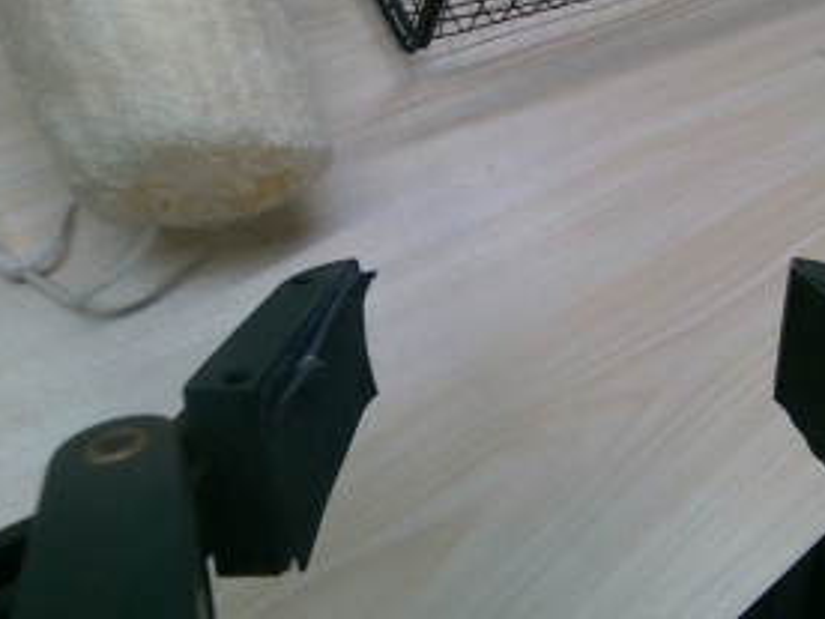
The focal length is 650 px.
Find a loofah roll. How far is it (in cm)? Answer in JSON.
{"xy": [138, 61], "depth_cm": 13.2}
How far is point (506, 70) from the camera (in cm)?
23.2
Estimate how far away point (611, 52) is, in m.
0.250
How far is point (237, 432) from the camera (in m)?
0.067
